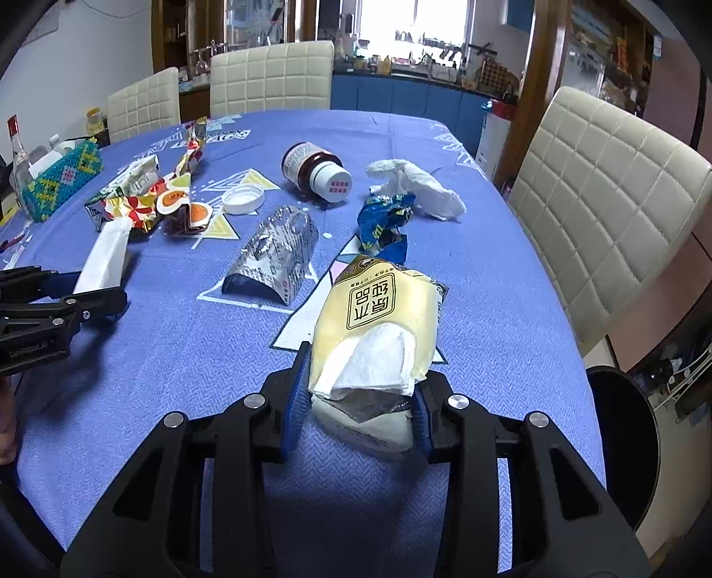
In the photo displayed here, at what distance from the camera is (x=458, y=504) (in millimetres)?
41

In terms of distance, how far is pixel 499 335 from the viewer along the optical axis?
0.150 meters

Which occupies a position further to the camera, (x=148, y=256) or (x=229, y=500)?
(x=148, y=256)

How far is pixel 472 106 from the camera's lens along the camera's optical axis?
7.650 feet

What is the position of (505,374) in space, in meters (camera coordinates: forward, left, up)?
(0.132, -0.084, -0.050)

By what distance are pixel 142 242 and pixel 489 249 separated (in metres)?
0.308

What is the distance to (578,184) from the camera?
31.7cm

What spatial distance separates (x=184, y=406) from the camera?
0.109 m

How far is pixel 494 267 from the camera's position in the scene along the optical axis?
193 mm

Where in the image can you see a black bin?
(623, 436)

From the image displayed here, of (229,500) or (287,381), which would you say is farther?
(287,381)

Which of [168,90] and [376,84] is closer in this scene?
[168,90]

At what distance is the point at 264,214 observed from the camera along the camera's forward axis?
0.732 feet

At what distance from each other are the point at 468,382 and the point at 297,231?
0.140 metres

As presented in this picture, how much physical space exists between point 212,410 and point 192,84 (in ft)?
6.457

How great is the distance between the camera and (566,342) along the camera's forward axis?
14.8 centimetres

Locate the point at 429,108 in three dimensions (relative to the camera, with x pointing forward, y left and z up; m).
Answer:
(2.457, -0.803, 1.925)

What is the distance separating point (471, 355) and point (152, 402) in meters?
0.176
